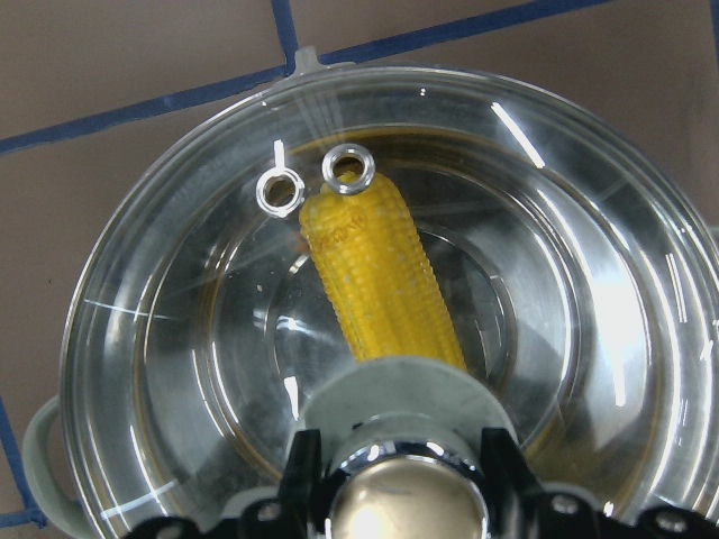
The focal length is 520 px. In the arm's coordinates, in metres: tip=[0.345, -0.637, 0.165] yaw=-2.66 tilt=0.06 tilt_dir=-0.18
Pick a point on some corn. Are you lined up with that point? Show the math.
Corn: pixel (365, 247)
Going straight down, the gripper lands at: (400, 457)
Gap right in the image ≈ -0.011 m
Gap up in the image ≈ 0.062 m
Image right, in the arm's axes = (cos(yaw), sin(yaw)) = (cos(-2.66), sin(-2.66)) = (-0.886, -0.463)
Image up, in the arm's axes = (-sin(yaw), cos(yaw)) = (0.463, -0.886)
Move = gap right · image right + gap up · image up = -0.011 · (-0.886, -0.463) + 0.062 · (0.463, -0.886) = (0.038, -0.050) m
Goal = tip + move = (0.345, -0.637) + (0.038, -0.050) = (0.383, -0.687) m
Distance to move = √(0.038² + (-0.050)²) = 0.063 m
Lined up (within 0.02 m)? 0.063 ≥ 0.02, so no
